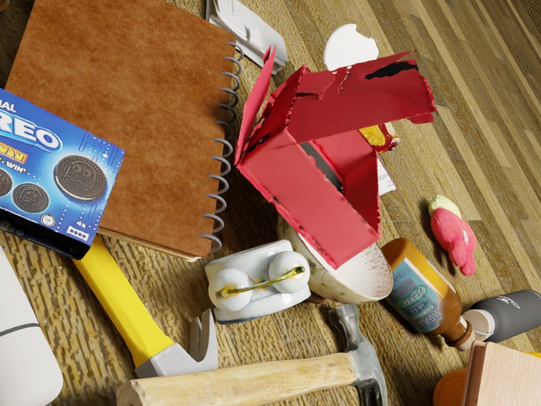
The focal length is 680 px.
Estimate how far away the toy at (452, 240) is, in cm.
98.3
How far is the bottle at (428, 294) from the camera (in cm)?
80.2
